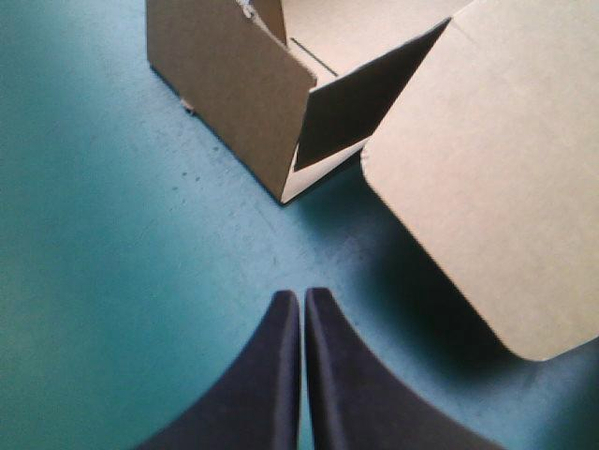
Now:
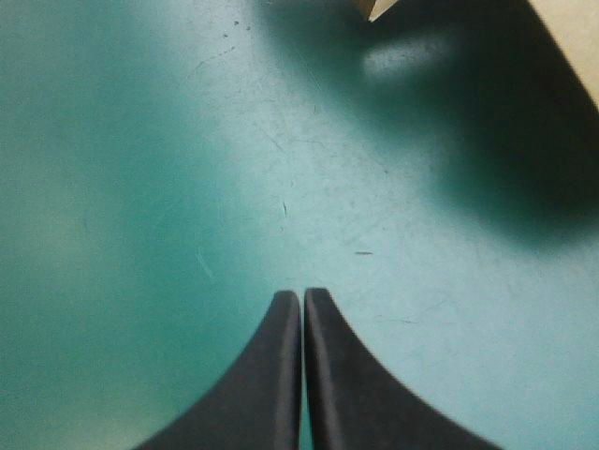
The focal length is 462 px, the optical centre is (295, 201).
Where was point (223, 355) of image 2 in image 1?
out of view
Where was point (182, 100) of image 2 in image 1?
[139, 271]
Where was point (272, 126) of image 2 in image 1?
[235, 289]
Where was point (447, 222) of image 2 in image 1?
[423, 380]
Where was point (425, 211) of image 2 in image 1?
[399, 369]
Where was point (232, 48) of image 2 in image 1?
[186, 207]
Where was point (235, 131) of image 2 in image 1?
[197, 300]
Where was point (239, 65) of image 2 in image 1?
[194, 225]
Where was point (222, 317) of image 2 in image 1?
out of view
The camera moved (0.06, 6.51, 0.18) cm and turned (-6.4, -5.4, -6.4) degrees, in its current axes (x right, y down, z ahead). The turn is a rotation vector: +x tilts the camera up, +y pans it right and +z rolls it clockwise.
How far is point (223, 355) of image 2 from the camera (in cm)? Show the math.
Match in image 1: out of view, so can't triangulate
Estimated depth ≈ 23.4 cm
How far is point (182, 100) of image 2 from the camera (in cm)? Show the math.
Match in image 1: (139, 271)
Lens distortion: small
With the camera's turn undone = (139, 271) rotated by (6.4, 5.4, 6.4) degrees = (183, 203)
Disparity in y = 203 − 100 = 103 px
Pixels from centre = 203 − 201 = 2 px
Depth = (focal length × move down − pixels from centre × move ahead) / disparity = (462 × 6.51 − 2 × 0.18) / 103 = (3007.62 − 0.36) / 103 = 3007.26 / 103 = 29.2 cm
